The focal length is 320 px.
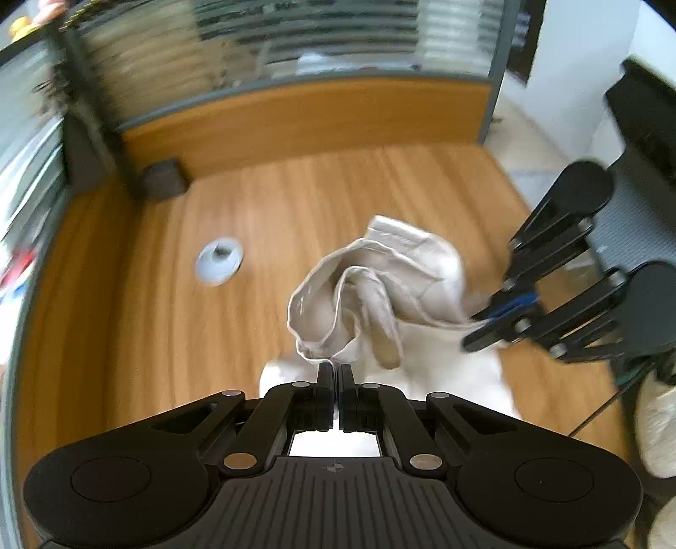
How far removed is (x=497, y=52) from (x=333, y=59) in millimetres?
210

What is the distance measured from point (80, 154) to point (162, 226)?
0.149m

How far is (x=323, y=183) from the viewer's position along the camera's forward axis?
37.0 cm

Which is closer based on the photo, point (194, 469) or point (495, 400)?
point (194, 469)

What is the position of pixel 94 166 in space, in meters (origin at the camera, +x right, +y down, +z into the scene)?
(-0.264, -0.139, 0.252)

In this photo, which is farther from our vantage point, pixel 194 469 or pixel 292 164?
pixel 292 164

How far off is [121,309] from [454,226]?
15.32 inches

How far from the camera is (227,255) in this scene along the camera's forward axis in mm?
323

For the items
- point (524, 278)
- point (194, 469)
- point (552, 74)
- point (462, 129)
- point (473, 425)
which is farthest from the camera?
point (552, 74)

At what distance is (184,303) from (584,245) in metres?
0.342

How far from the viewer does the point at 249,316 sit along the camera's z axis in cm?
29.0

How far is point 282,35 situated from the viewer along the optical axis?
0.262 meters

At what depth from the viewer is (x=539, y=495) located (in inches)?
1.56

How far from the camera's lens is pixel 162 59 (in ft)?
0.810

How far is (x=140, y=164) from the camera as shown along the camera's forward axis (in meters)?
0.343

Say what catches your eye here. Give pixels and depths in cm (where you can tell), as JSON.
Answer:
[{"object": "pale garment", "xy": [380, 291]}, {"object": "wooden tabletop", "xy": [168, 317], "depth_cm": 29.3}]

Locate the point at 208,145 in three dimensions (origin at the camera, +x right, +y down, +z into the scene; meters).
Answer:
(-0.162, -0.189, 0.351)

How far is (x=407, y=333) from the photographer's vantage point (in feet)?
0.849
